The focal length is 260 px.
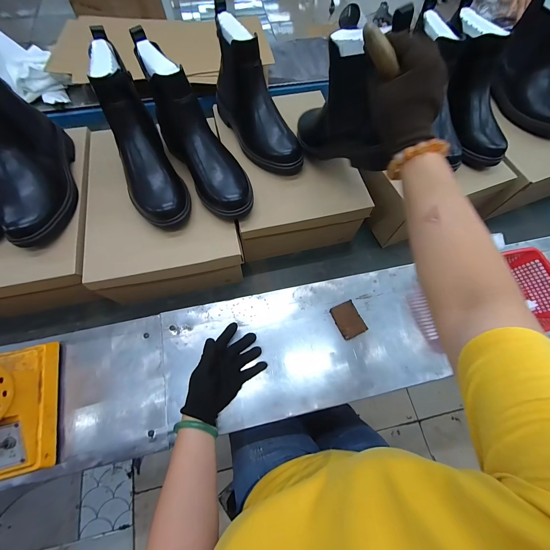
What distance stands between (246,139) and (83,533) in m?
1.490

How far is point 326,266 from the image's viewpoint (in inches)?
23.09

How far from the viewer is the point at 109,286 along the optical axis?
0.443m

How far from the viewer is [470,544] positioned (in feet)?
0.497

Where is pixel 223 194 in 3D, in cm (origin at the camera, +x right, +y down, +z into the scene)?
(-8.6, -13.4, 42.8)

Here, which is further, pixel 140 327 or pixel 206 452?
pixel 140 327

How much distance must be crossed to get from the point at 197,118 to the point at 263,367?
0.425m

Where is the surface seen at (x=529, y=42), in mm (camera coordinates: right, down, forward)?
(521, -476, 527)

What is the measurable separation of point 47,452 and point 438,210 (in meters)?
0.636

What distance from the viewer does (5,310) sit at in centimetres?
46.2

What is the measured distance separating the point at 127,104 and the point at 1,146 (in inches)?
8.06

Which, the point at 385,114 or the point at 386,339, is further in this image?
the point at 386,339

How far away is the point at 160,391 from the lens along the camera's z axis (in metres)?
0.455

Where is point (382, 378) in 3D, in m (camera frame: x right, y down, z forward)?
(0.198, 0.191, 0.474)

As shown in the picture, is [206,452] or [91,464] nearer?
[206,452]

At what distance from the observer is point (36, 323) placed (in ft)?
1.606

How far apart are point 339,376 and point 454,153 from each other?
46.7cm

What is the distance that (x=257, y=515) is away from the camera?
0.249m

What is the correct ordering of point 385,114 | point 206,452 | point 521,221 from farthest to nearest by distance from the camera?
point 521,221, point 206,452, point 385,114

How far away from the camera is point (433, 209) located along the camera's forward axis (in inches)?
10.83

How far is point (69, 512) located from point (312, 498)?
1.361m

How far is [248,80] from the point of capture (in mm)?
443

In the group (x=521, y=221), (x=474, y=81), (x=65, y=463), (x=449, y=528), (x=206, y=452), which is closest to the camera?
(x=449, y=528)
